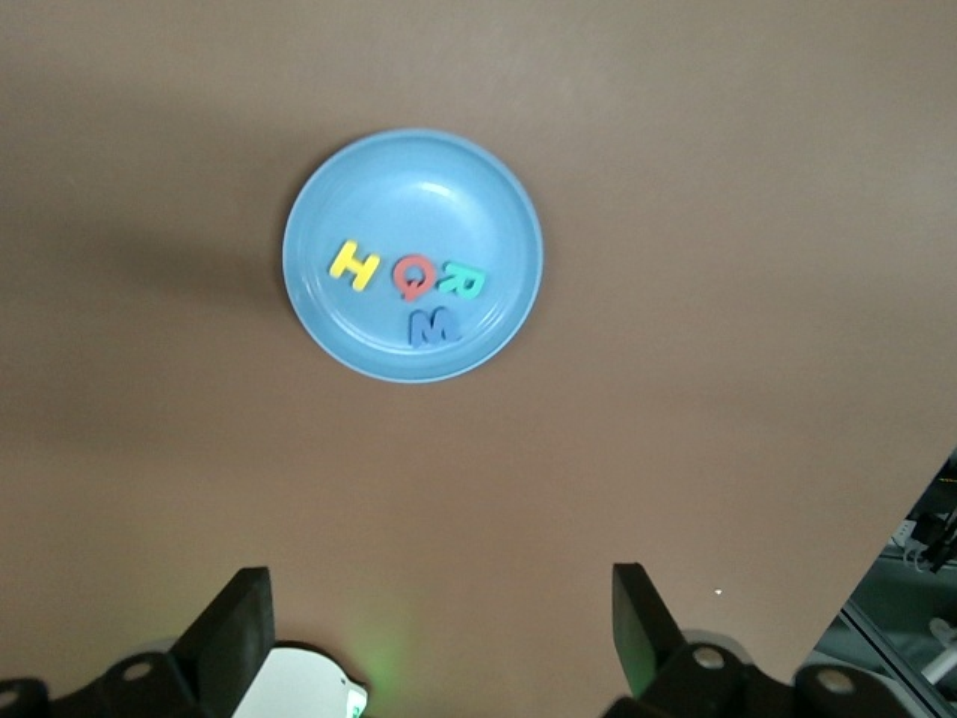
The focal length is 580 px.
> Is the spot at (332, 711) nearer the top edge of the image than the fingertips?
No
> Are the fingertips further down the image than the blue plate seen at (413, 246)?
Yes
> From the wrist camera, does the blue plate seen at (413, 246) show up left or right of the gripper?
left
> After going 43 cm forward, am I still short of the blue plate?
No
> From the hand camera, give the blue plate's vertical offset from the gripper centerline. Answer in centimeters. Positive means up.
11.6
